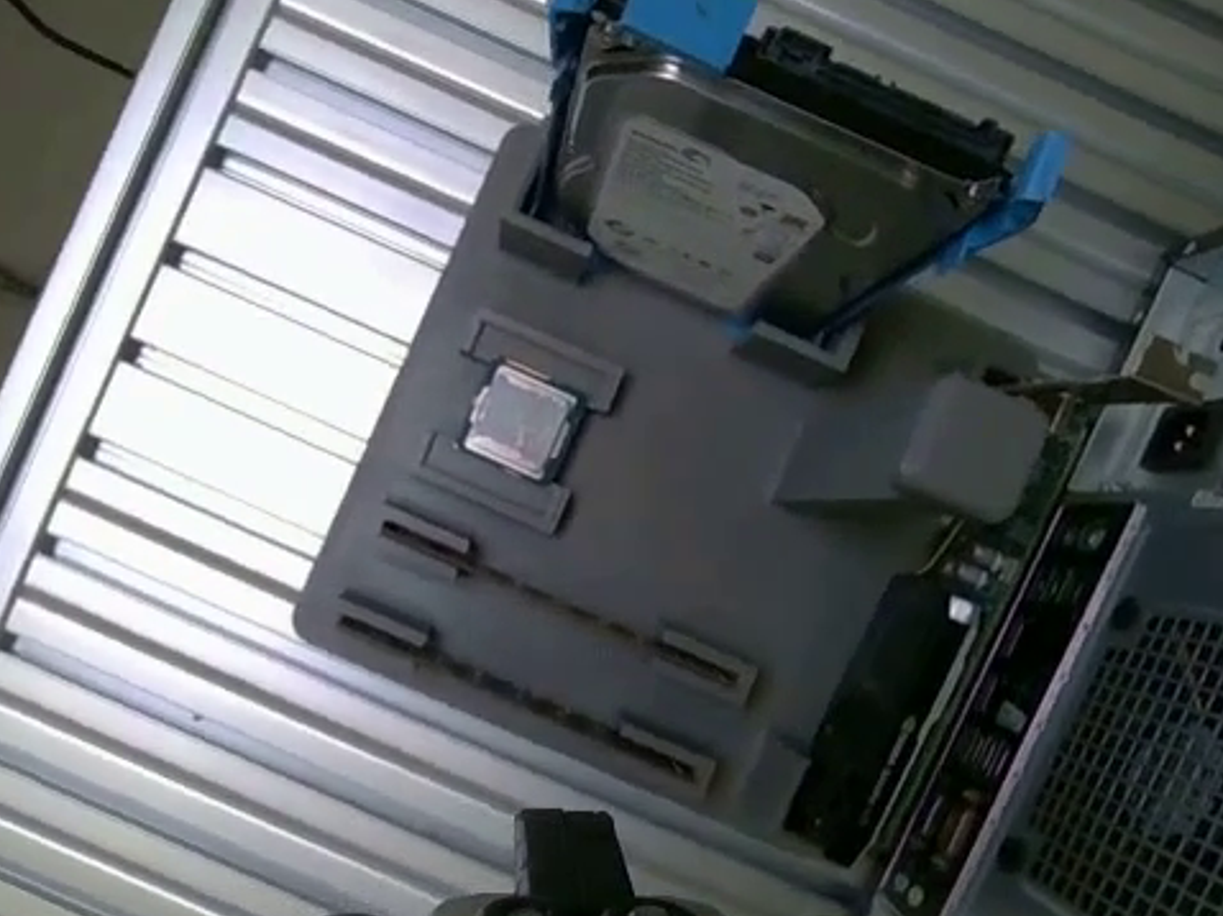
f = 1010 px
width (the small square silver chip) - 3.6 cm
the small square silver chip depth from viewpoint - 35.7 cm
